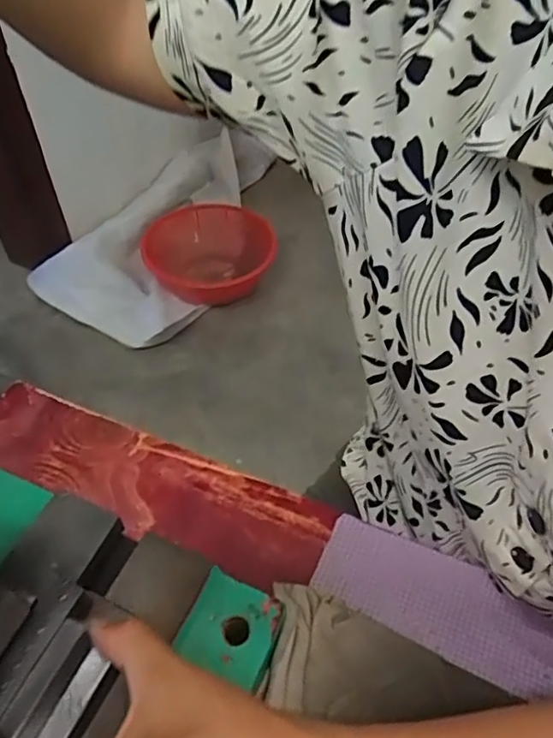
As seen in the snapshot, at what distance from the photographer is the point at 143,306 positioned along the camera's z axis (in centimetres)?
163.6

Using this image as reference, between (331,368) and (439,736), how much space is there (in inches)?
48.15

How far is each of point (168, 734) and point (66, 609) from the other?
7.3cm

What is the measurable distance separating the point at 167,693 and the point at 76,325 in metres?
1.469

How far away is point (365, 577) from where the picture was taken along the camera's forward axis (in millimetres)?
378

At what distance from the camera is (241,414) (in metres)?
1.373

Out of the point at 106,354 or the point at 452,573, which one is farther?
the point at 106,354

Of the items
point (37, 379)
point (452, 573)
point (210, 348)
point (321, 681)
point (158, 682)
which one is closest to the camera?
point (158, 682)

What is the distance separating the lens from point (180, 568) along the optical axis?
318 mm

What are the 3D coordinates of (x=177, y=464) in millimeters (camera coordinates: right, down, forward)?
(-77, 74, 443)

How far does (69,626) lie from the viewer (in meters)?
0.257

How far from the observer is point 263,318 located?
1616 mm

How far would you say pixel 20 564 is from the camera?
311 millimetres

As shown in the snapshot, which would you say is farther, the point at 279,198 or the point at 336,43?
the point at 279,198

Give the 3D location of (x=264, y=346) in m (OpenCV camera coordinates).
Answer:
(-0.031, -0.062, 1.551)

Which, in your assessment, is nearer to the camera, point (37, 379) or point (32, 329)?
point (37, 379)

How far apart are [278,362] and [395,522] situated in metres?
1.018

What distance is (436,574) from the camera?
1.259ft

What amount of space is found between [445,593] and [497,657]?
46 millimetres

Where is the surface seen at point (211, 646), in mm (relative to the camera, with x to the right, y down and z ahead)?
(-34, 148, 304)

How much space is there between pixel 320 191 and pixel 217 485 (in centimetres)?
23.0

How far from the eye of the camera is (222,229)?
1719 mm

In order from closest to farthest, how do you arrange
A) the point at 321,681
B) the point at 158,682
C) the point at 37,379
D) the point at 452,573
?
the point at 158,682, the point at 321,681, the point at 452,573, the point at 37,379
